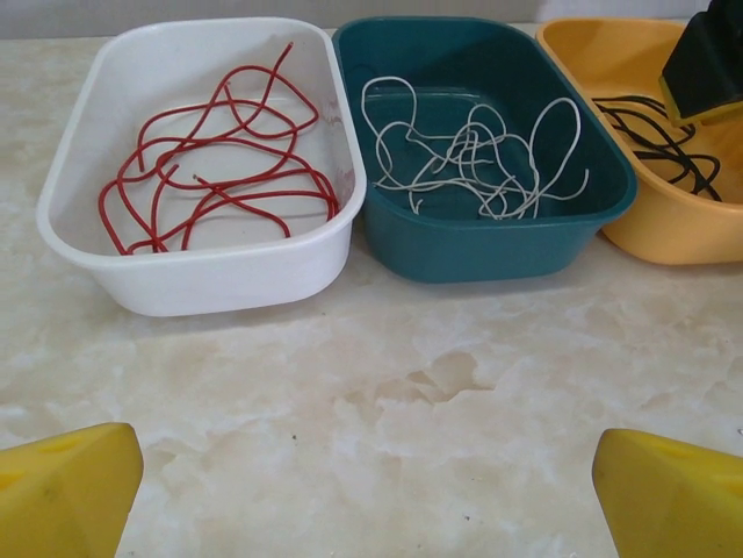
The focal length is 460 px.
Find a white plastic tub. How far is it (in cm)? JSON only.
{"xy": [197, 285], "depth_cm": 22.0}
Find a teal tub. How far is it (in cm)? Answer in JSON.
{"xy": [488, 250], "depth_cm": 24.8}
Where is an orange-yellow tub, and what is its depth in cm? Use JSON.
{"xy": [673, 233], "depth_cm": 27.0}
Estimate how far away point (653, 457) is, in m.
0.077
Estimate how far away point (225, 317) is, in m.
0.262
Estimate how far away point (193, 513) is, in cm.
20.0
